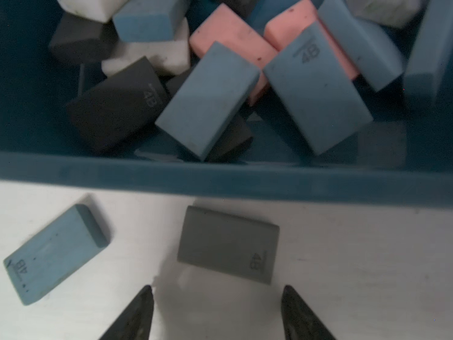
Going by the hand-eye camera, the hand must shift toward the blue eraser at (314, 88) up.
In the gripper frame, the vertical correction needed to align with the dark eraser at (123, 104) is 7.5cm up.
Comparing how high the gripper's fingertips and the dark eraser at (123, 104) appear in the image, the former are lower.
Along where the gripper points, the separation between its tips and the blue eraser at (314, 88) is 2.8cm.
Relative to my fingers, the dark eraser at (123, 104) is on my left.
